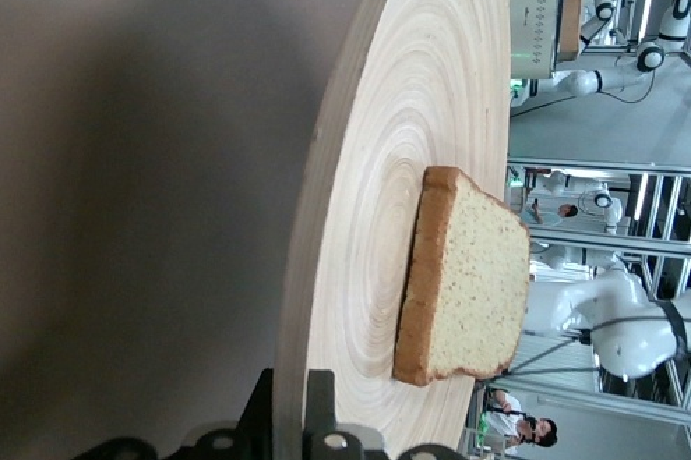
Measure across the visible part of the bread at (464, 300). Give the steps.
Real size ≈ 9.1 cm
Edge pixels: (452, 374), (483, 191)
Apparent size = √((483 - 452)² + (374 - 191)²) = 186 px
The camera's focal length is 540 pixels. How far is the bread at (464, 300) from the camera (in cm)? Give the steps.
Depth = focal length · real size / apparent size = 540 · 9.1 / 186 = 26.4 cm
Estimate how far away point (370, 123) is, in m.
0.196
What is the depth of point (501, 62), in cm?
30.2
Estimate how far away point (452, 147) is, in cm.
27.6
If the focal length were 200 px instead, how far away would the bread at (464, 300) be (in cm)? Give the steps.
Depth = focal length · real size / apparent size = 200 · 9.1 / 186 = 9.8 cm
